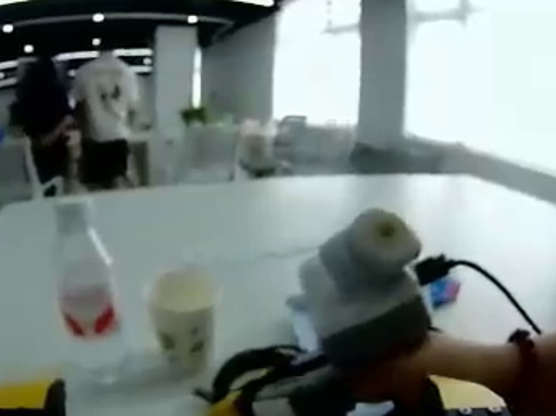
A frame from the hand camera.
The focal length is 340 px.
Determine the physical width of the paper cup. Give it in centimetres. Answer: Approx. 5.3 centimeters.
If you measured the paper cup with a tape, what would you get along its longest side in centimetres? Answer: Approx. 10.1 centimeters.
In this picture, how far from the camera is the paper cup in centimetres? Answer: Approx. 32.8 centimeters.
